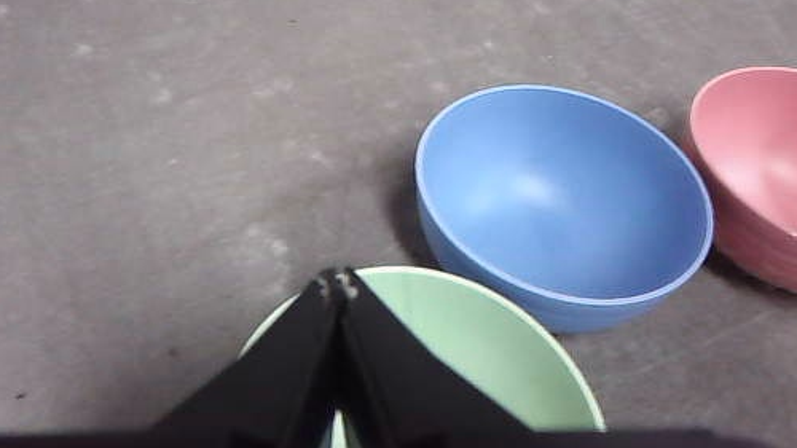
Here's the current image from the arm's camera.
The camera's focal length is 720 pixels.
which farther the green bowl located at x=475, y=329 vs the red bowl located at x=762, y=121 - the red bowl
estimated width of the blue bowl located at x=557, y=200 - 147mm
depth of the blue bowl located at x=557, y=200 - 442mm
